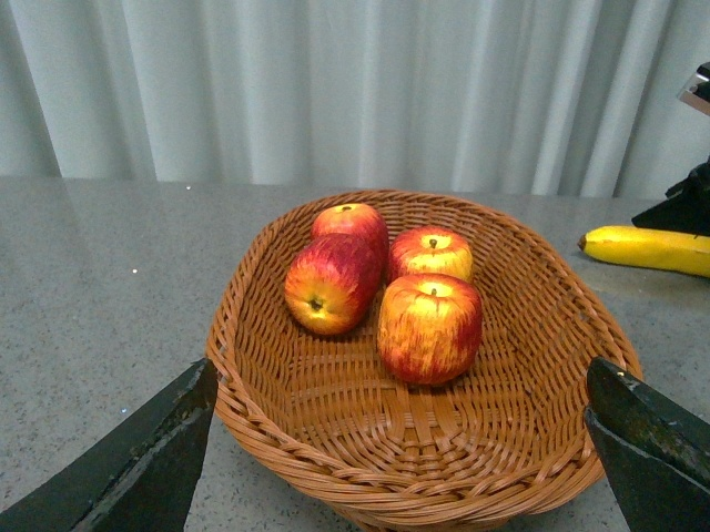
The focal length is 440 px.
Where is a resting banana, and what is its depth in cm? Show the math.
Position in the image: (619, 244)
Edge pixels: (643, 266), (648, 229)
Size in pixels = sqrt((648 - 643)^2 + (266 - 229)^2) = 37 px
Actual size ≈ 3.9 cm
Distance = focal length * actual size / size in pixels = 440 * 3.9 / 37 = 46.4 cm
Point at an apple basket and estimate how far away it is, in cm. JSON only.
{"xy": [482, 449], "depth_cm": 24.5}
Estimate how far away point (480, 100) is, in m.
0.595
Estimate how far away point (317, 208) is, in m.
0.416
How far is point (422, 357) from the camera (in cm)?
26.1
